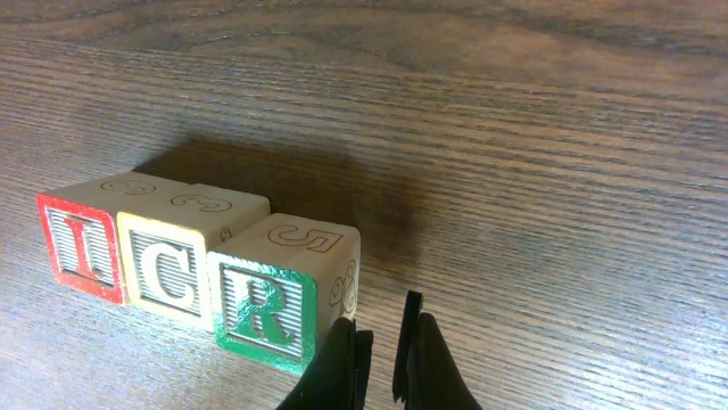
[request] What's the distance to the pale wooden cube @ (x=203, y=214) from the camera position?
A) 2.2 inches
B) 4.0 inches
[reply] B
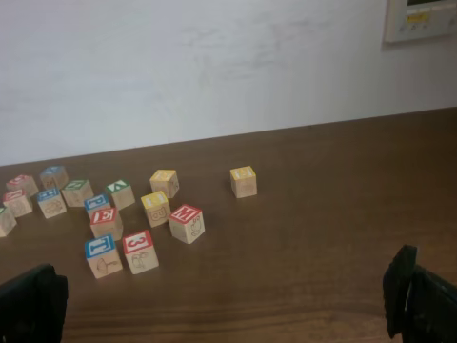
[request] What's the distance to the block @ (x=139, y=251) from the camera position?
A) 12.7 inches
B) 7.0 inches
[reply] A
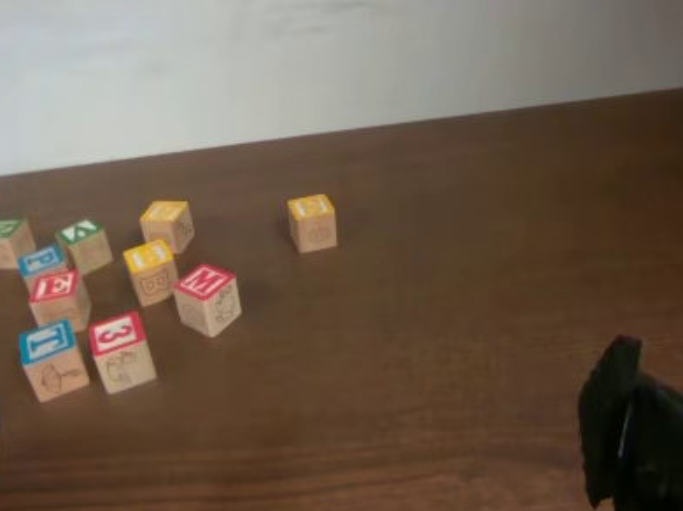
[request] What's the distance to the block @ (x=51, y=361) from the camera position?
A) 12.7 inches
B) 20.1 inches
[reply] A
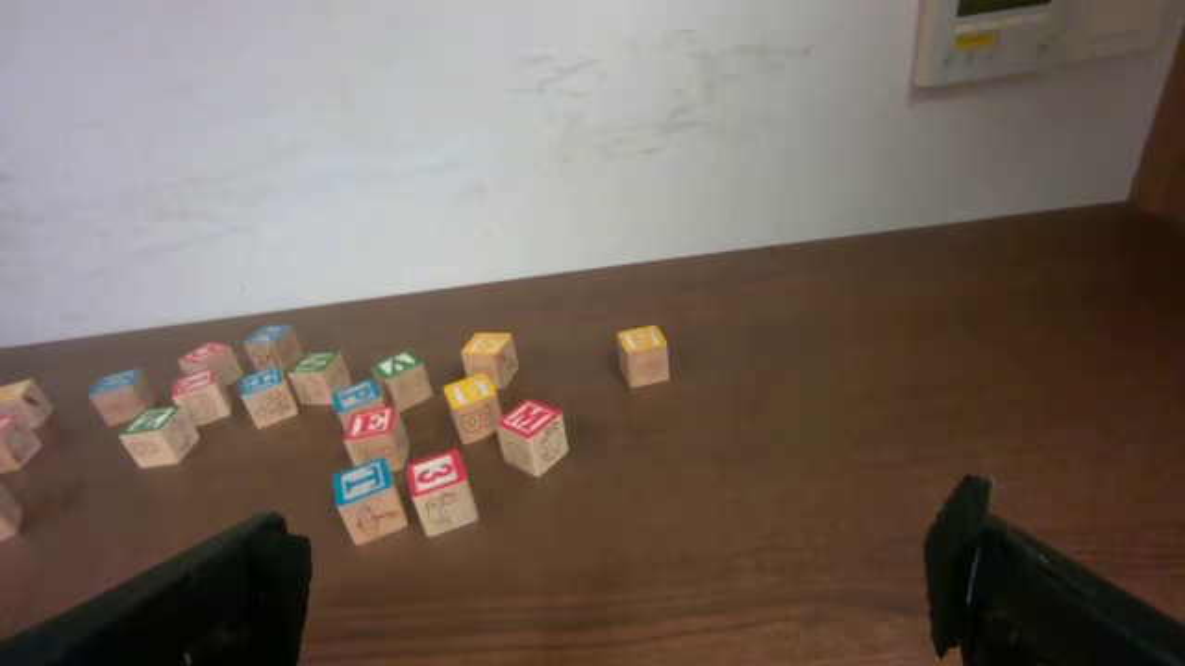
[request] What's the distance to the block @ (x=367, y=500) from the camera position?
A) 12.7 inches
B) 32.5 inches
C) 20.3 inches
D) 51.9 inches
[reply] A
